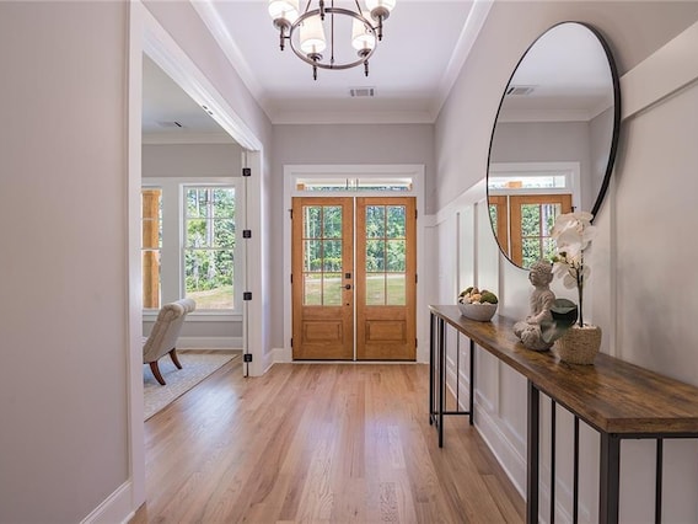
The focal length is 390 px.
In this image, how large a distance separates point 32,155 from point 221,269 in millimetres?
4326

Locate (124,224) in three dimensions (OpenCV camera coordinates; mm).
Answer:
(-1005, -168, 1761)

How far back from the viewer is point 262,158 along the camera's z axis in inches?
161

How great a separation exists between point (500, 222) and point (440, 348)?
89 cm

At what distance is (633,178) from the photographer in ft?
3.80

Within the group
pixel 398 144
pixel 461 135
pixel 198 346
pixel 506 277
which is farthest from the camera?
pixel 198 346

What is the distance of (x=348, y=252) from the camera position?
14.9 ft

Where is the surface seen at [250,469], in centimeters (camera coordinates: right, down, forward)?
(-55, 115, 216)

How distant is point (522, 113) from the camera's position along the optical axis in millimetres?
1858

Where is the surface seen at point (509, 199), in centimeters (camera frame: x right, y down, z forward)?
(84, -32, 198)

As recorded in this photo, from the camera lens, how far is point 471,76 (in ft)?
9.61

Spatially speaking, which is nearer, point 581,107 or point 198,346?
point 581,107

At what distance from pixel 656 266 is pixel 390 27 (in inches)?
102

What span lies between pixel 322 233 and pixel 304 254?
0.33 metres

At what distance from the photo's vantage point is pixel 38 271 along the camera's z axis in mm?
1316

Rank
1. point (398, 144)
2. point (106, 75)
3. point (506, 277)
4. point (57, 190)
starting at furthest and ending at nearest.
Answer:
1. point (398, 144)
2. point (506, 277)
3. point (106, 75)
4. point (57, 190)

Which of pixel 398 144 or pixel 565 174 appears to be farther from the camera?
pixel 398 144

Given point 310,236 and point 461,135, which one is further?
point 310,236

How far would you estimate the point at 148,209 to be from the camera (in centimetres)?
538

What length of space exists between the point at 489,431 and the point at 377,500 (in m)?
0.93

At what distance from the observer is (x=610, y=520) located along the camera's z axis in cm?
75

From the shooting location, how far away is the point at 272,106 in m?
4.30

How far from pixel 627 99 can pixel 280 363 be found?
13.3 ft
